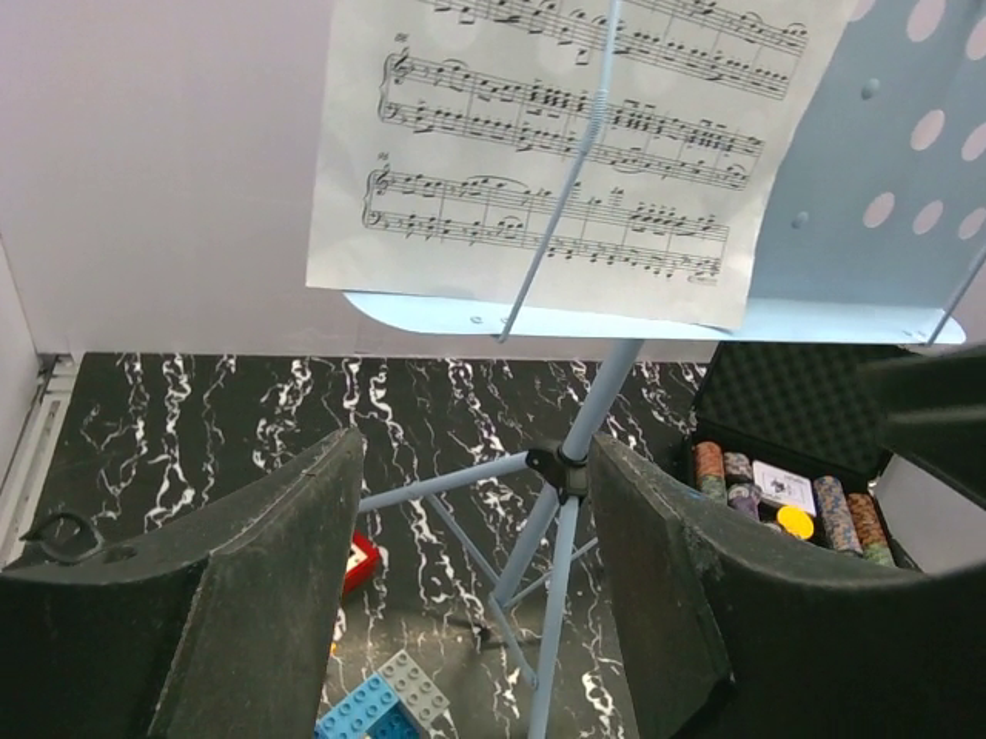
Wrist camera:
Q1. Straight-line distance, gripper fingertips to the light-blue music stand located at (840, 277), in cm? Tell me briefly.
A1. Distance is 29.3 cm.

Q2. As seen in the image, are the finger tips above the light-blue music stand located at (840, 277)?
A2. No.

